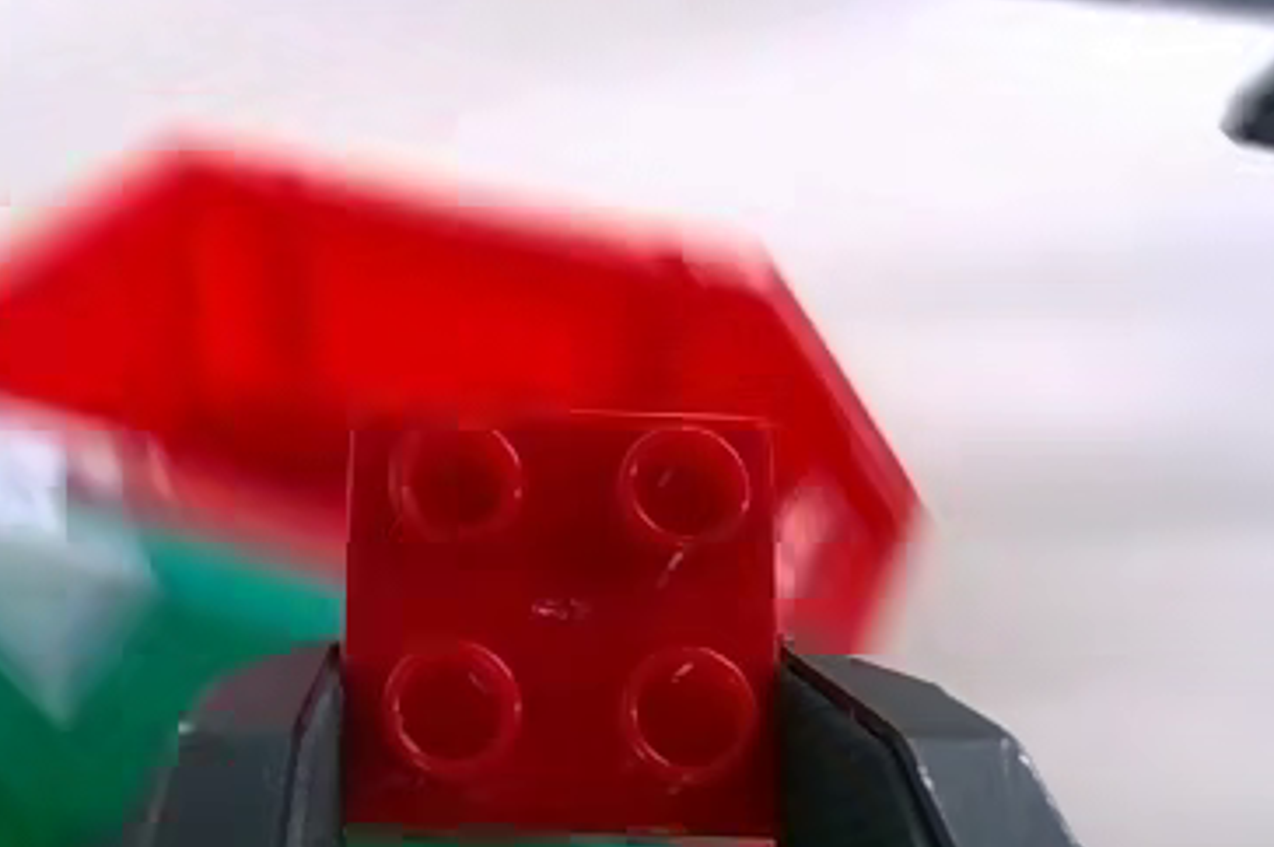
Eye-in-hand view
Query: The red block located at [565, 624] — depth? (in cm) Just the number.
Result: 9.4
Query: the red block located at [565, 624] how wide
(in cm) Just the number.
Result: 2.9
